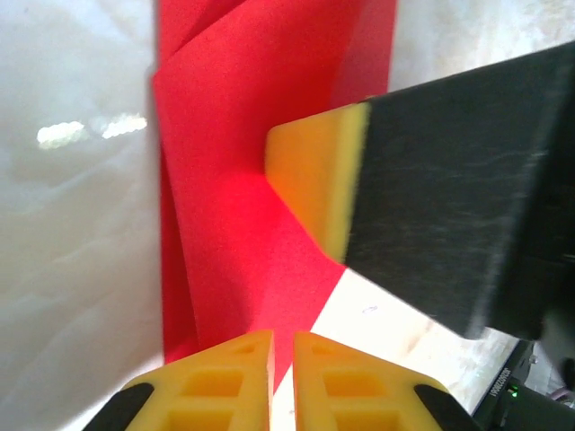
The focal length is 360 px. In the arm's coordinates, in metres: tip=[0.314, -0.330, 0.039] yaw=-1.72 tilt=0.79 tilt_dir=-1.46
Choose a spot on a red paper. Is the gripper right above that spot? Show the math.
Red paper: at (276, 62)
Spot straight below the gripper: (232, 314)
Error right in the image: about 0.017 m
Error up in the image: about 0.074 m
Image right, in the arm's axes = (cos(yaw), sin(yaw)) = (cos(-1.72), sin(-1.72)) = (-0.149, -0.989)
Image up, in the arm's axes = (-sin(yaw), cos(yaw)) = (0.989, -0.149)
Move = error right * image right + error up * image up = 0.017 * (-0.149, -0.989) + 0.074 * (0.989, -0.149) = (0.071, -0.028) m
Target = tip + move = (0.314, -0.330) + (0.071, -0.028) = (0.385, -0.358) m
Distance to move = sqrt(0.071^2 + (-0.028)^2) = 0.076 m
Lined up (within 0.02 m)? 0.076 >= 0.02, so no
